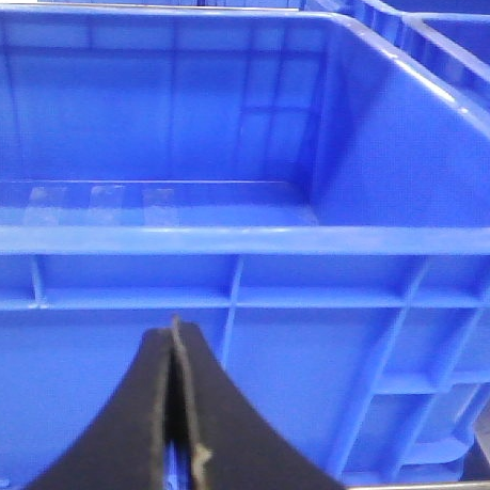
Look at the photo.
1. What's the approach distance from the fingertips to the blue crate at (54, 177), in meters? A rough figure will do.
0.37 m.
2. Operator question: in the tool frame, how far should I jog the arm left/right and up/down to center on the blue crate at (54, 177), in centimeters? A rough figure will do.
Left by 10 cm, down by 6 cm.
